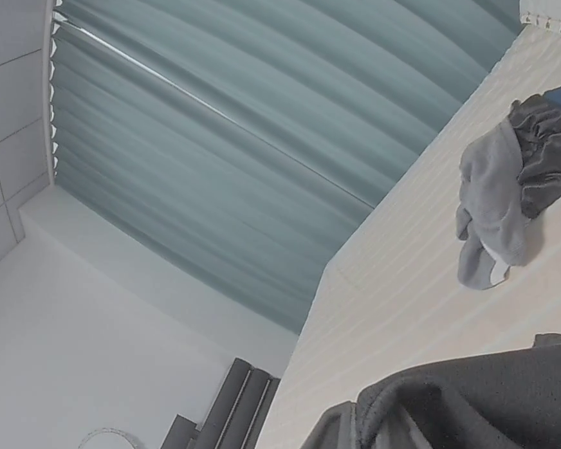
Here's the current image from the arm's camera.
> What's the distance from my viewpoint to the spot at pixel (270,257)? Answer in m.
~2.5 m
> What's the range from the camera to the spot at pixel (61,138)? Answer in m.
~2.7 m
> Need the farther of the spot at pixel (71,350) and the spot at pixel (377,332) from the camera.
the spot at pixel (71,350)
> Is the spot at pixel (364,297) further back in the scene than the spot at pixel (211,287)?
no
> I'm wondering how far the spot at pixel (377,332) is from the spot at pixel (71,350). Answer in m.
~2.8 m
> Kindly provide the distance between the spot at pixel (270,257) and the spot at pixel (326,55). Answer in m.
~1.5 m
